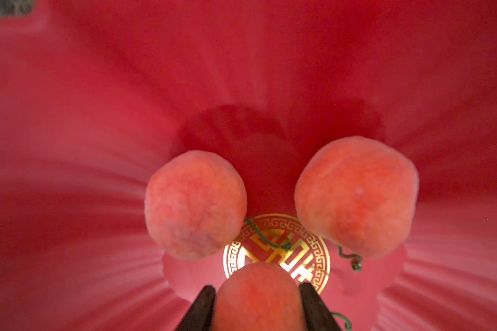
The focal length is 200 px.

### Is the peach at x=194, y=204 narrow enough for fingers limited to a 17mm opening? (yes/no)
No

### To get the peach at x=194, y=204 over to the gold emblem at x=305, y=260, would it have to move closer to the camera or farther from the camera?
Farther

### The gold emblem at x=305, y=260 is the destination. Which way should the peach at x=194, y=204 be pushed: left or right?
Right

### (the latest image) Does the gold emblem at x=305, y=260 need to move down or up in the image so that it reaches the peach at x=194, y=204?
Up

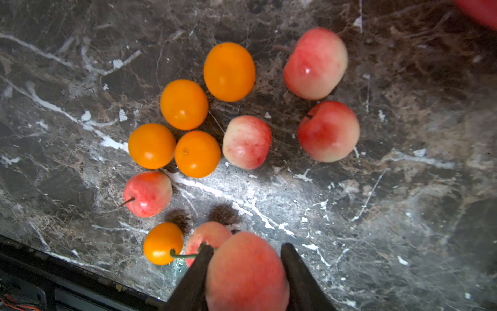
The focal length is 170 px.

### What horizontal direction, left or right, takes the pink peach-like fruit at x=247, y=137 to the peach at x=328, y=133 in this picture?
Right

